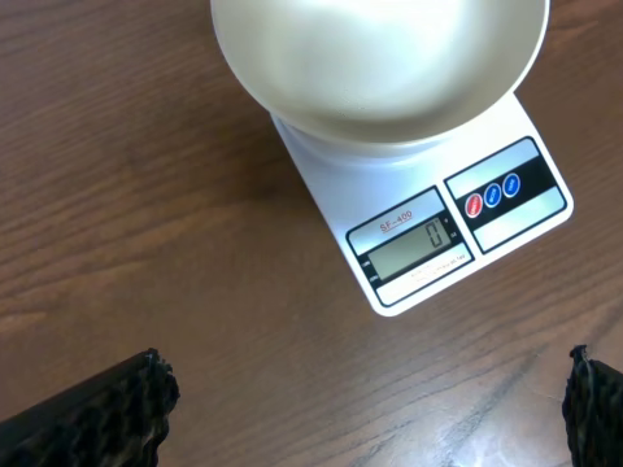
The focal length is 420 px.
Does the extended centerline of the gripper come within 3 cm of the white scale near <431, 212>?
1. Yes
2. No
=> 2.
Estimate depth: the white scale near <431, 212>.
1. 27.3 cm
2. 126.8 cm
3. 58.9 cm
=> 1.
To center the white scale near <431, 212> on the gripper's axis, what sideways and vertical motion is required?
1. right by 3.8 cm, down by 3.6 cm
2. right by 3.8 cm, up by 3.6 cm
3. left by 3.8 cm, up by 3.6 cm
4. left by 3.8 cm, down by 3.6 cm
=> 1.
